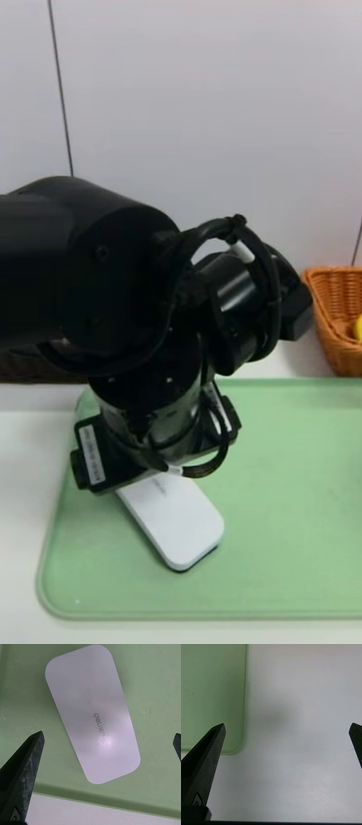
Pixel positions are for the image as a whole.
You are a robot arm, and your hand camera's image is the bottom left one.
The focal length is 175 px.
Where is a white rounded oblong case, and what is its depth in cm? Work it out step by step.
Location: (92, 714)
Edges: (64, 726), (126, 702)
Span in the image = √((126 − 64)² + (726 − 702)²) = 66 px
Actual span ≈ 6.1 cm
Depth = focal length × actual span / span in the image = 175 × 6.1 / 66 = 16.2 cm
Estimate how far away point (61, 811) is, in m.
0.220
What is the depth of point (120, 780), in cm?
21.9
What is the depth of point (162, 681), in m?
0.191
